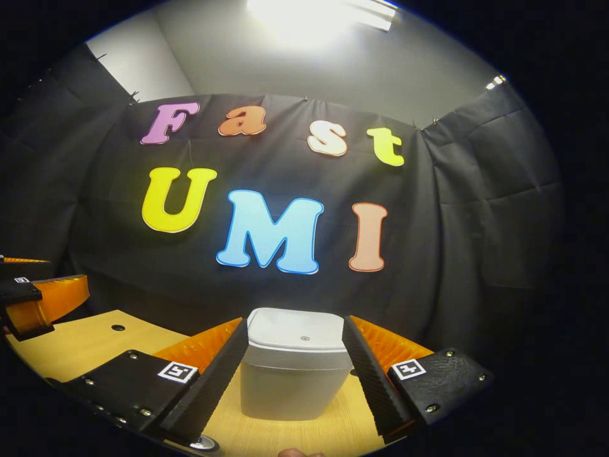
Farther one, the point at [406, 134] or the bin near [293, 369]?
the point at [406, 134]
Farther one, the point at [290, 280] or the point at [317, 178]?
the point at [317, 178]
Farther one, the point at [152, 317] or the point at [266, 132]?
the point at [266, 132]
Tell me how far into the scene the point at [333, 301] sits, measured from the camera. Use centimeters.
about 68.3 centimetres
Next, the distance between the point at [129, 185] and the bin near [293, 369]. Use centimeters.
about 88.7 centimetres
